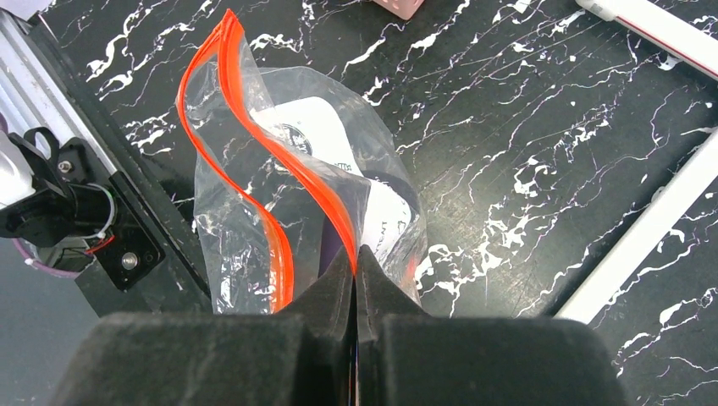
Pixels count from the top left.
- How far off is the point at 58,52 from whoever took this picture?
- around 18.9 inches
- Estimate how far from the lens the point at 76,105 is.
- around 18.6 inches
- From the camera, how far is the point at 52,173?
- around 13.8 inches
- Distance between the point at 76,105 and the point at 635,203 please
- around 26.3 inches
